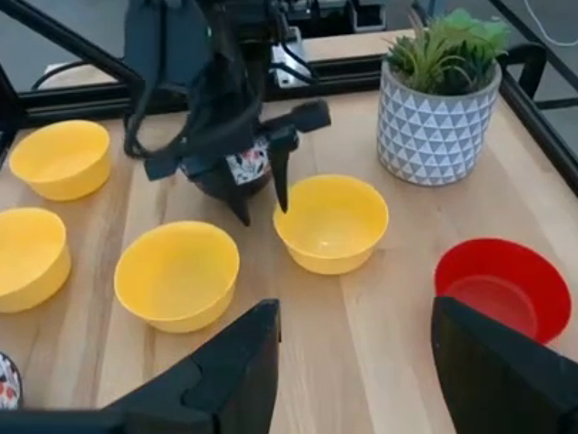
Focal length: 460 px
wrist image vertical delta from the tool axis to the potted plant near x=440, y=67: up by 5.2 cm
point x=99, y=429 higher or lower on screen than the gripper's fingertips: lower
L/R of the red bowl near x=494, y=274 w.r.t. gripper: right
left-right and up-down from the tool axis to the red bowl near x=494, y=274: right by 17.7 cm; down by 14.4 cm
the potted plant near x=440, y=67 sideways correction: right by 12.6 cm
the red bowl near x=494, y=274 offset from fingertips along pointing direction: 32.7 cm
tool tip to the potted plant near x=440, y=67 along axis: 41.4 cm
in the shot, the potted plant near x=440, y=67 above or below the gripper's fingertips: above
